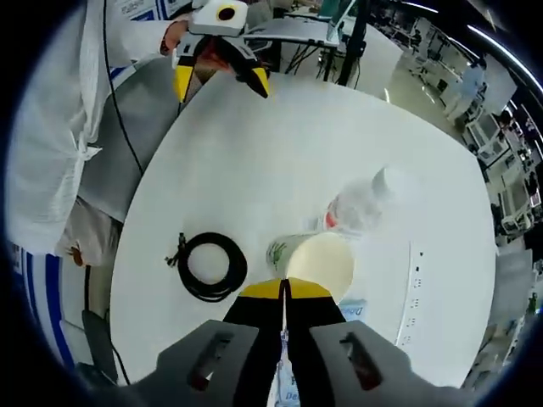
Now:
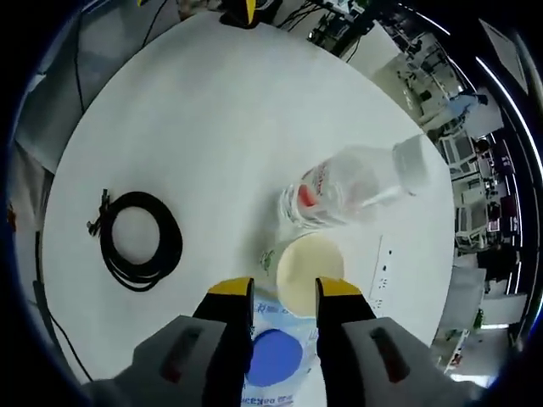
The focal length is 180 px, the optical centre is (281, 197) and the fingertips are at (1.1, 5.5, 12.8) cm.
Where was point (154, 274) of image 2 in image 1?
[225, 290]
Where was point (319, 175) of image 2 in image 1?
[334, 205]
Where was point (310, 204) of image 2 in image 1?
[333, 225]
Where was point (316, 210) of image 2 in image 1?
[337, 228]
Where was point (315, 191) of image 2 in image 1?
[334, 215]
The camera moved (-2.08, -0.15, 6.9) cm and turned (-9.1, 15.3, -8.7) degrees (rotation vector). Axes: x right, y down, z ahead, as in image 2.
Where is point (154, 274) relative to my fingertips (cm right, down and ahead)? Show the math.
In image 1: (225, 290)
Lens distortion: too large to triangulate
Depth by eye ≈ 14.4 cm
Right of the camera ≈ -13.7 cm
Down from the camera ≈ 8.3 cm
From the fingertips = (right, down, depth) − fingertips = (-13.7, 8.3, 14.4) − (1.1, 5.5, 12.8) = (-14.8, 2.8, 1.6) cm
Between the fingers? no
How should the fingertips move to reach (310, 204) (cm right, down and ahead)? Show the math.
In image 1: (333, 225)
Lens distortion: too large to triangulate
Depth by eye ≈ 14.1 cm
Right of the camera = (x − centre x) × depth / focal length = (310 − 281) × 14.1 / 180 = 2.3 cm
Down from the camera = (y − centre y) × depth / focal length = (204 − 197) × 14.1 / 180 = 0.5 cm
From the fingertips = (right, down, depth) − fingertips = (2.3, 0.5, 14.1) − (1.1, 5.5, 12.8) = (1.2, -5.0, 1.3) cm
Between the fingers? no
